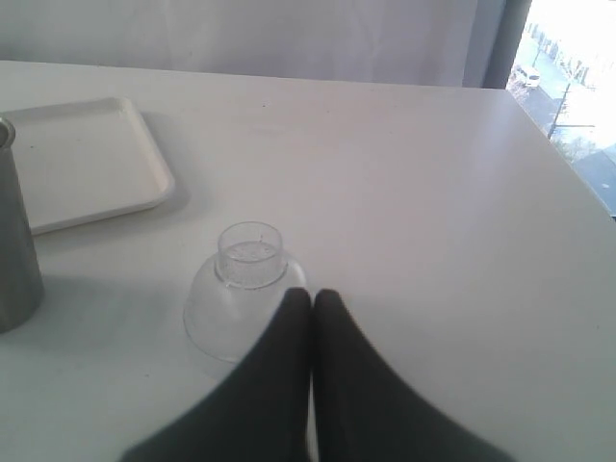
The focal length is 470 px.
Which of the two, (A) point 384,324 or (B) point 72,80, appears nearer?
(A) point 384,324

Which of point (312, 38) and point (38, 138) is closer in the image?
point (38, 138)

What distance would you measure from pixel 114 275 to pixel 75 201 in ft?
0.36

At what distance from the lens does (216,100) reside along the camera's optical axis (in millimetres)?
629

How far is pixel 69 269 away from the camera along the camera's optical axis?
364 millimetres

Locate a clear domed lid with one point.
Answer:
(244,290)

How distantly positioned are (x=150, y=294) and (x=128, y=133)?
25.8 cm

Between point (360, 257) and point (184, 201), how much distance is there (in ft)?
0.57

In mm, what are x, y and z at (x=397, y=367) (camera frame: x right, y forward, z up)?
(58, 307, -101)

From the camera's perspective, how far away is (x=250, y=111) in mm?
606

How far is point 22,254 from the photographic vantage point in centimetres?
30.3

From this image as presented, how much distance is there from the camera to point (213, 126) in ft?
1.86

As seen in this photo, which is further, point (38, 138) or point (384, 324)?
point (38, 138)

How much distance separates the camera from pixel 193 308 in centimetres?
32.7

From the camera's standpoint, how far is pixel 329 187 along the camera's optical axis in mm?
471

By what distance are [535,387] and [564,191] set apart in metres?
0.26

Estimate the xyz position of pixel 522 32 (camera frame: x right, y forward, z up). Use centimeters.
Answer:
(34.3, 76.3, 28.4)

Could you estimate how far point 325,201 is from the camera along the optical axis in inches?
17.77
